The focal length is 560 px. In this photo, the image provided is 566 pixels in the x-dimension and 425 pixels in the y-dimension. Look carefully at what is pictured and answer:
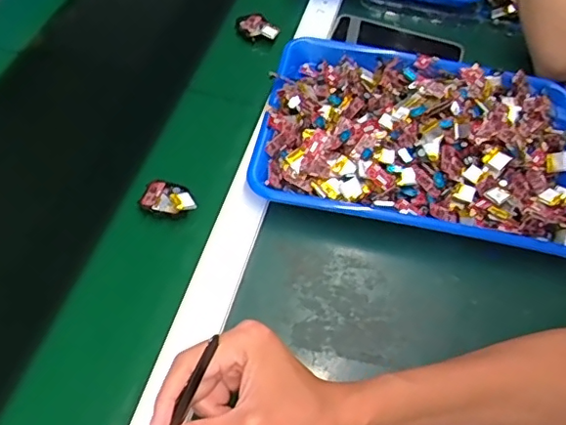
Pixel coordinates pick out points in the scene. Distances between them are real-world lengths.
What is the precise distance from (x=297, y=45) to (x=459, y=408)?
17.22 inches

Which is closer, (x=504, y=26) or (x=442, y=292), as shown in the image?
(x=442, y=292)

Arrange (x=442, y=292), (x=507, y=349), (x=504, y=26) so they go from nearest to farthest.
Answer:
1. (x=507, y=349)
2. (x=442, y=292)
3. (x=504, y=26)

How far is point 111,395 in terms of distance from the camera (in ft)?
1.45

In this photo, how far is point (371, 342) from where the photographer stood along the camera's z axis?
1.520ft

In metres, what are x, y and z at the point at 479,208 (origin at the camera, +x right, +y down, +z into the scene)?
(0.184, -0.004, 0.525)

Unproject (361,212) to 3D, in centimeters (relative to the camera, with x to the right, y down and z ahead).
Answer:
(7.1, 0.0, 51.0)

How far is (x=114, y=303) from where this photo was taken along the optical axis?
49.4cm

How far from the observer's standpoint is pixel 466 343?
480 millimetres

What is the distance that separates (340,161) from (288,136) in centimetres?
5.9

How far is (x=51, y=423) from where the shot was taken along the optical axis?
16.52 inches

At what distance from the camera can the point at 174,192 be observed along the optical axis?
0.54 meters

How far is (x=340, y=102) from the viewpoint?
60.0 centimetres

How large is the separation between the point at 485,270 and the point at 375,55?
0.891 feet

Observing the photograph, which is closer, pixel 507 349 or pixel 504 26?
pixel 507 349

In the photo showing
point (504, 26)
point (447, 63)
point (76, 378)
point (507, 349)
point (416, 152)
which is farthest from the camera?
point (504, 26)

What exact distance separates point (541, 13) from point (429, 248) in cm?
35.0

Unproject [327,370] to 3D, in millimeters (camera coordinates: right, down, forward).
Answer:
(36, 128, 447)

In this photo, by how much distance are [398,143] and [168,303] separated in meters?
0.27

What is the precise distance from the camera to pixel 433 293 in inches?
19.66

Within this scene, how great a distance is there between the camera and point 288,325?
46.9cm

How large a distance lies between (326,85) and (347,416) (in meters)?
0.36
